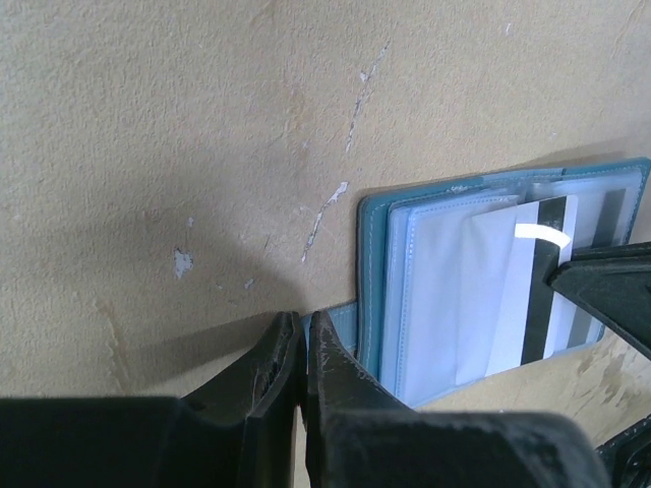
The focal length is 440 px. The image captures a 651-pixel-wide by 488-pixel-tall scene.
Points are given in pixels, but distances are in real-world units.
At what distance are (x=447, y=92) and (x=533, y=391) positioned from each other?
0.654 ft

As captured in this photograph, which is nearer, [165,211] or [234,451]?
[234,451]

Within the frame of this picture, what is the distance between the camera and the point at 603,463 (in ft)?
1.19

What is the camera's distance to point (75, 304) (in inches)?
4.58

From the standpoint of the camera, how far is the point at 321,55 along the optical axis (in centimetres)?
12.6

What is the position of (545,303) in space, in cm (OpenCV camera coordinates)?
(10.3, 2.8, 20.3)

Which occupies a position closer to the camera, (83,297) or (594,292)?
(83,297)

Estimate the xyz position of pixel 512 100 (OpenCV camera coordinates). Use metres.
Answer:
(0.073, -0.056, 0.169)

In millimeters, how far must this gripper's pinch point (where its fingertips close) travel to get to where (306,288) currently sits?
12

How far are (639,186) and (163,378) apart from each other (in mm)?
220

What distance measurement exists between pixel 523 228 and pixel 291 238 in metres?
0.10

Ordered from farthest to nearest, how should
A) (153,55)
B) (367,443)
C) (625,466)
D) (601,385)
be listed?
(625,466) → (601,385) → (153,55) → (367,443)

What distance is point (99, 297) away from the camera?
0.12 metres

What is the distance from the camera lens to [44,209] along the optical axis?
0.346ft

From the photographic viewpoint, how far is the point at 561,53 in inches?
6.88

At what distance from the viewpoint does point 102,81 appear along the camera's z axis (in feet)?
0.34

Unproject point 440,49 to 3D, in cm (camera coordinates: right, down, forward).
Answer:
(3.9, -6.5, 14.6)

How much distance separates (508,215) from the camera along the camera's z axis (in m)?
0.17

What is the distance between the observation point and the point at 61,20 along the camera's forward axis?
0.10 m

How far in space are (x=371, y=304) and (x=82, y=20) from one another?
11.9 centimetres

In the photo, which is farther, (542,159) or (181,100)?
(542,159)

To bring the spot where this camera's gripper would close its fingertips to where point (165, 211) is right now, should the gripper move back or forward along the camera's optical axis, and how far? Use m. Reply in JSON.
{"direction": "back", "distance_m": 0.028}

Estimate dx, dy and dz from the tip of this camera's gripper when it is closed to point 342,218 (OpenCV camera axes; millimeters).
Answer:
(12, -35, 1)

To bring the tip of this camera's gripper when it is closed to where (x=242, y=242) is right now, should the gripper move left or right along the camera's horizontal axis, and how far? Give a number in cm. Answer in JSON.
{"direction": "left", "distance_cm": 1.9}

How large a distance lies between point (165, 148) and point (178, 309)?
0.05 metres

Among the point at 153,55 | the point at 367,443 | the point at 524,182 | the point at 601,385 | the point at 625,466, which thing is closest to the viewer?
the point at 367,443

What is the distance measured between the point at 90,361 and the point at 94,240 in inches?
1.43
